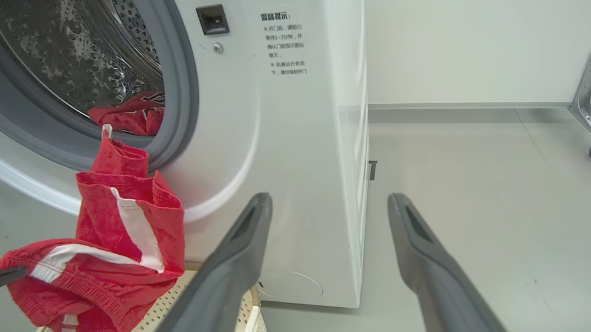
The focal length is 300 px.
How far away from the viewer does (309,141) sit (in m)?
0.280

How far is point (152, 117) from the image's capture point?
41.0 cm

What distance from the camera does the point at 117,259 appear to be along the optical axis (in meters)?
0.311

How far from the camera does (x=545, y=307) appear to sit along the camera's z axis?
411 millimetres

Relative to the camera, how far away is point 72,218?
43.7 centimetres

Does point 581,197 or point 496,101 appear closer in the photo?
point 581,197

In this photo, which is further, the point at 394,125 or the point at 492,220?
the point at 394,125

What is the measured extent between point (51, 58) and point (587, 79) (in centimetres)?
117.2

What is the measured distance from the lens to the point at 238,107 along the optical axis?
0.293m

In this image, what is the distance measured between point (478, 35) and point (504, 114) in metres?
0.305

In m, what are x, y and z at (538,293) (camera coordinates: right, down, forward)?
(0.407, 0.212, 0.431)

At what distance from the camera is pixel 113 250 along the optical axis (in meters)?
0.327

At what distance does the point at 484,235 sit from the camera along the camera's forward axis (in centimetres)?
54.6

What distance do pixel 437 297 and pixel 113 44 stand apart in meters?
0.760

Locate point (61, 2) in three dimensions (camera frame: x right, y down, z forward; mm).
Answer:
(-423, -295, 573)

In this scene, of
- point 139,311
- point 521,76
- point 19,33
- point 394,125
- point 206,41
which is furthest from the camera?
point 394,125

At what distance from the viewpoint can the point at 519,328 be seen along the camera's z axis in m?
0.395

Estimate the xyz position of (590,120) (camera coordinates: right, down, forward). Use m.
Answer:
(0.758, -0.122, 0.689)

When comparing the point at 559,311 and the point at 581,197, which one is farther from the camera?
the point at 581,197

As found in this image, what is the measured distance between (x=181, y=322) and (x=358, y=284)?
1.438ft

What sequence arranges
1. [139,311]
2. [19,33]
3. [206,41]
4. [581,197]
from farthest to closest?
[581,197] → [19,33] → [139,311] → [206,41]

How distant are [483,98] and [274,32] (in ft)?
2.582

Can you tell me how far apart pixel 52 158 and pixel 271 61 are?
13.30 inches
